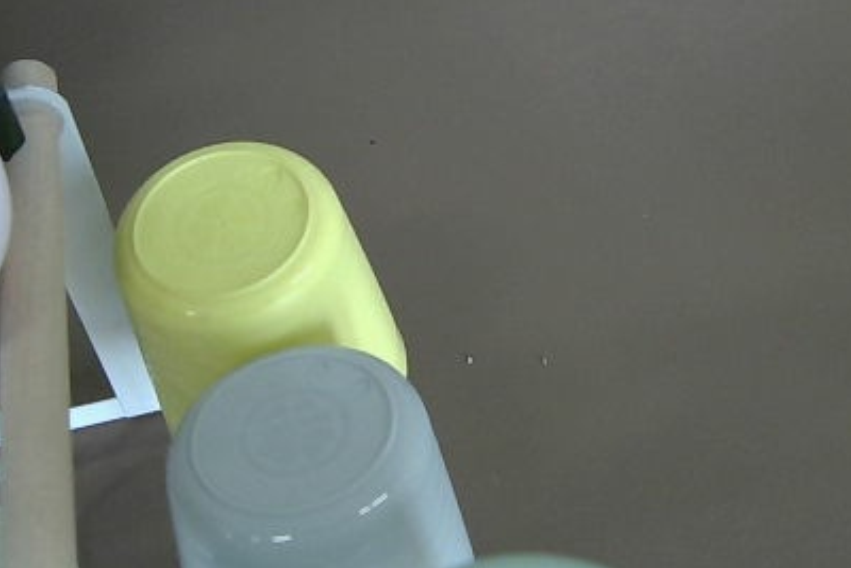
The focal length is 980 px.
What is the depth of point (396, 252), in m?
0.428
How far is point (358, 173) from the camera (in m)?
0.455
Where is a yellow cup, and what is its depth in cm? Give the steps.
Pixel: (241, 260)
Edges: (133, 319), (359, 242)
Apparent size = √((359 - 133)² + (319 - 242)²) = 239 px
Real size ≈ 5.8 cm
Distance = focal length · real size / apparent size = 980 · 5.8 / 239 = 23.8 cm
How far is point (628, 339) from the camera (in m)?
0.400
